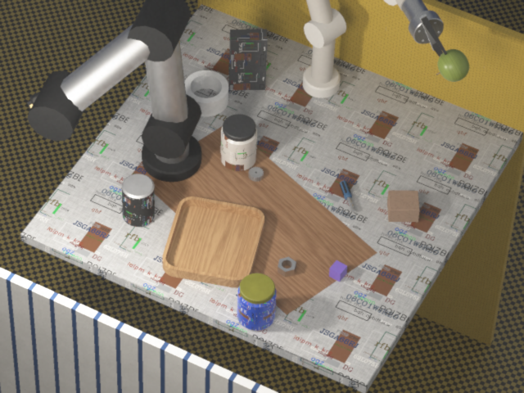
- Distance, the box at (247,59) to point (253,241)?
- ~0.49 m
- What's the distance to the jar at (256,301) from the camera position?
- It's 4.92 m away.
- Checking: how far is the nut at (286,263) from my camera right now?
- Roughly 5.11 m.
